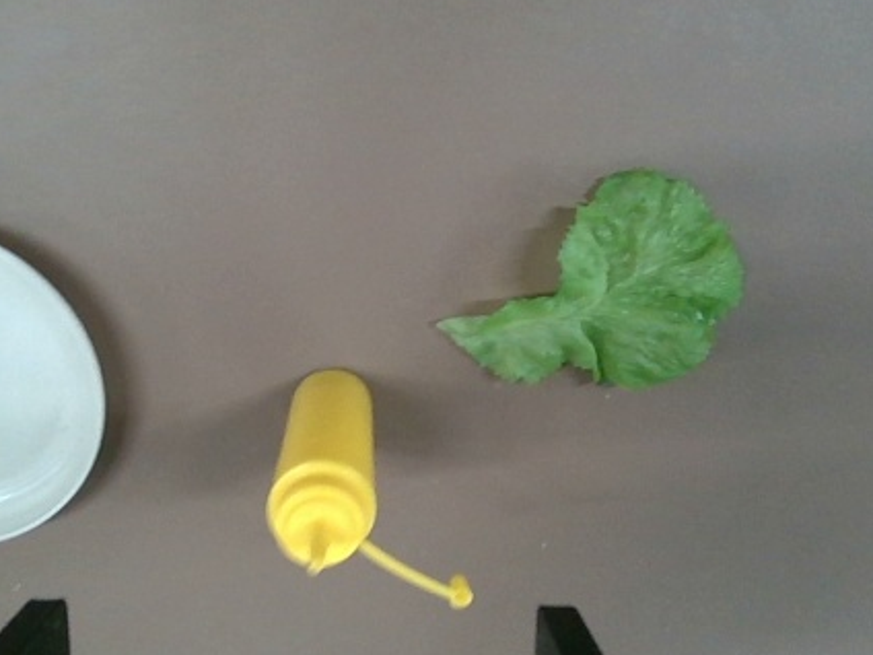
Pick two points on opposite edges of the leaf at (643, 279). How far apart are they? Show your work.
Actual span ≈ 14.0 cm
Edge pixels: (525, 381), (714, 218)
Apparent span = √((714 − 525)² + (381 − 218)²) = 250 px
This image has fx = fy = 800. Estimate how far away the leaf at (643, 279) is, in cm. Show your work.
Distance = focal length × actual span / apparent span = 800 × 14.0 / 250 = 44.8 cm
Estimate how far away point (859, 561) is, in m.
0.512
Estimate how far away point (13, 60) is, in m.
0.427
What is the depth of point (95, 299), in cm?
46.4
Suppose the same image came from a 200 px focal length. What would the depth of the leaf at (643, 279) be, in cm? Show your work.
Distance = focal length × actual span / apparent span = 200 × 14.0 / 250 = 11.2 cm
